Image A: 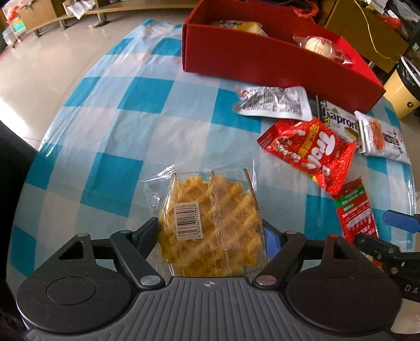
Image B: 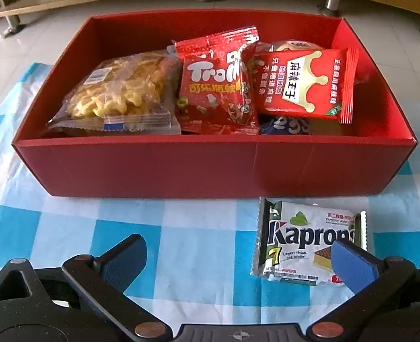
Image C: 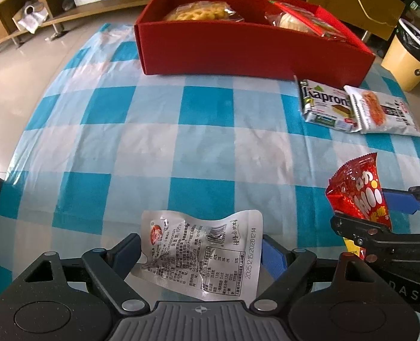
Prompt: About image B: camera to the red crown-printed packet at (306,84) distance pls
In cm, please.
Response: Maybe 21.1 cm.

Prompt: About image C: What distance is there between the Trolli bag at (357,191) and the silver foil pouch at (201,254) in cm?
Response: I get 12.9 cm.

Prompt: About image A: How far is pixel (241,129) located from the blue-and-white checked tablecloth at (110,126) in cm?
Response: Just about 14.1 cm.

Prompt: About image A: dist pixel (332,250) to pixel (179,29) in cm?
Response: They're about 38.5 cm apart.

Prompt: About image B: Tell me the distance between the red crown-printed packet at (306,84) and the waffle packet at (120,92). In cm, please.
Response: Roughly 13.5 cm.

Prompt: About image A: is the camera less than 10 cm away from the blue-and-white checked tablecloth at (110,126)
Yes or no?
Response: No

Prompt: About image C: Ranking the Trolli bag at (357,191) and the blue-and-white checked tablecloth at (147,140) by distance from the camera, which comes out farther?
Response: Probably the blue-and-white checked tablecloth.

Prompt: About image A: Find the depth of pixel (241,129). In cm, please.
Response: The depth is 20.0 cm.

